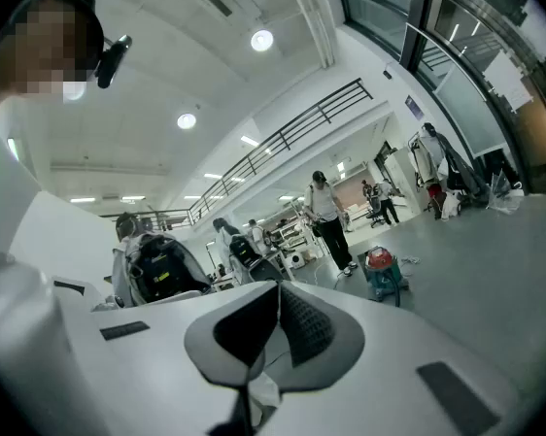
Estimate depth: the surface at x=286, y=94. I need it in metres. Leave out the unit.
3.664
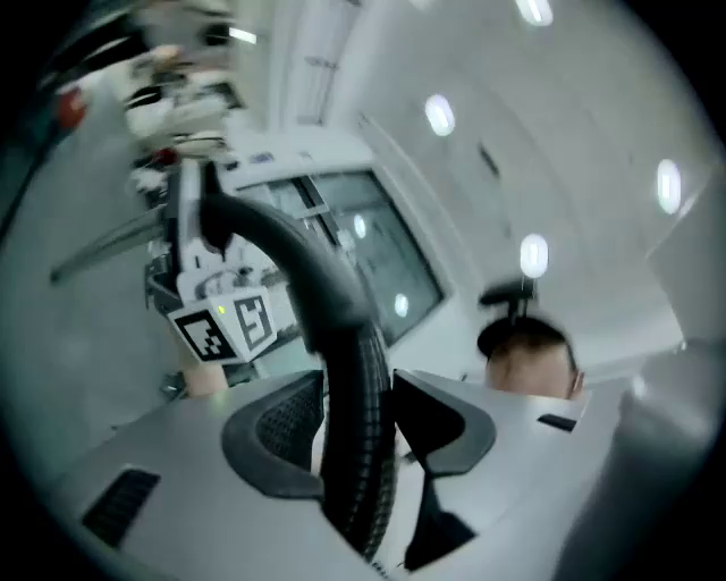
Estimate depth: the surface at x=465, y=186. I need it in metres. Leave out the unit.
3.004
